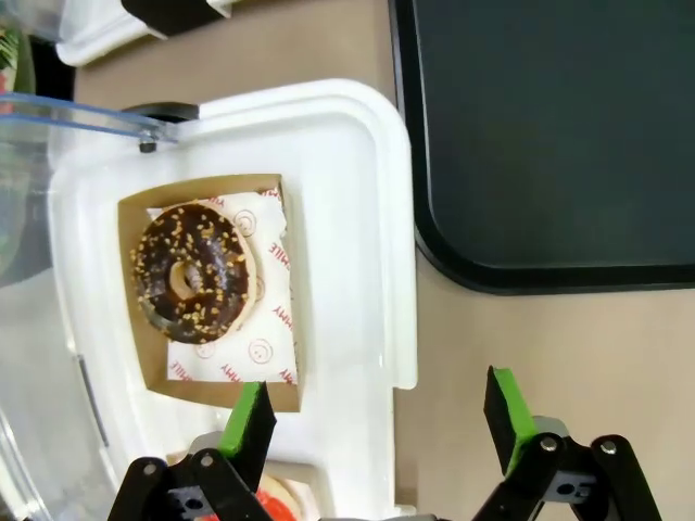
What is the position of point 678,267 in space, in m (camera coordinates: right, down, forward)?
(0.220, 0.001, 0.197)

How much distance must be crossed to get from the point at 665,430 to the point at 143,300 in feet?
1.305

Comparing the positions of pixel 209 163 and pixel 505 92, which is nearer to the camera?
pixel 505 92

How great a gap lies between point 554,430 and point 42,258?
387 millimetres

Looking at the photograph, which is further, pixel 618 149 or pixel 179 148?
pixel 179 148

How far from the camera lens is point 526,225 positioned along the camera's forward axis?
8.66 inches

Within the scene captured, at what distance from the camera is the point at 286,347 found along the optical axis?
26.4 cm

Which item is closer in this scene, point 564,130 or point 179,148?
point 564,130

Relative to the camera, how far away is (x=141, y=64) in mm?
265

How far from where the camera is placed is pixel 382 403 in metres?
0.247

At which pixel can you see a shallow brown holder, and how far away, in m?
(133, 231), 0.252 m

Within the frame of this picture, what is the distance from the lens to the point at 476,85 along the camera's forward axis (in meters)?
0.213

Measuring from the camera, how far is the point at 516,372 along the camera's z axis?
0.235 m

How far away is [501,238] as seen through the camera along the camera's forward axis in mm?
225

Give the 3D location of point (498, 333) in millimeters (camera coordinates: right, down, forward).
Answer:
(95, 42, 234)

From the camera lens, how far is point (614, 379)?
0.219 metres

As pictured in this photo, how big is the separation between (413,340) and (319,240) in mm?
84

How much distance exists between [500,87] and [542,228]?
0.294 feet
